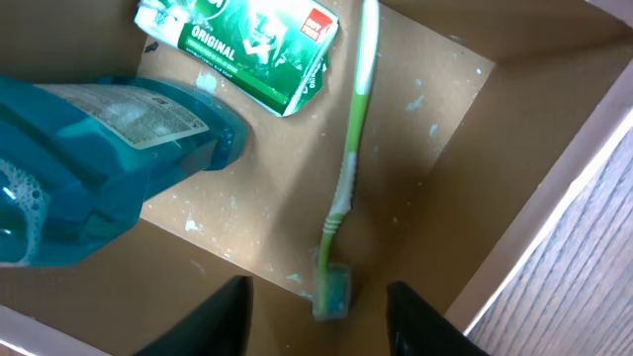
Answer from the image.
Q: After rotating the image 180 degrees, is the Listerine bottle seen at (106,139) on the right or left of the green packet seen at (260,40)?
A: Right
Q: Moving a pointer leftward across the image, is the green packet seen at (260,40) reached after the Listerine bottle seen at (106,139)?
A: No
Q: Were the photo printed and hung upside down on a wall, which of the Listerine bottle seen at (106,139) or the green packet seen at (260,40) would be seen nearer the ceiling?
A: The Listerine bottle
